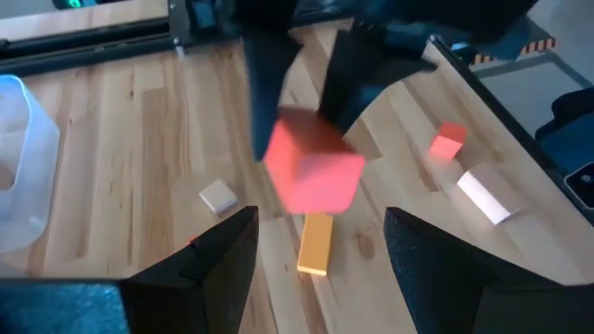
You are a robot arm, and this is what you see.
Q1. what's the forward distance to the small pale cube from the fingertips along the tool axis
Use cm. Number only.
A1. 21.0

Q2. Does the hand's line of travel pass the orange-yellow bar at a distance of 5 centimetres or less?
A2. No

Q3. Still short of the orange-yellow bar after the jaws advance 11 centimetres straight ahead?
A3. Yes

